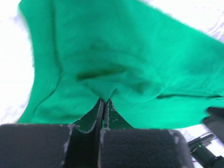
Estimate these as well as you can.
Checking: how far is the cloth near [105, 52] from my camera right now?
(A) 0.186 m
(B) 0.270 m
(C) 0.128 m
A
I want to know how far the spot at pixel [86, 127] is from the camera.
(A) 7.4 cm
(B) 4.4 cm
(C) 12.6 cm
A
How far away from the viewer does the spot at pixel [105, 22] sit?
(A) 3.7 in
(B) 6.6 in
B
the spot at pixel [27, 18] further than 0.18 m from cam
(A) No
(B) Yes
A
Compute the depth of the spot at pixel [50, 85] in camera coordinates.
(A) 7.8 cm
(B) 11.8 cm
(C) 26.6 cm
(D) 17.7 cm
D
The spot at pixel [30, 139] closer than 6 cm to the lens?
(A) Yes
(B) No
A
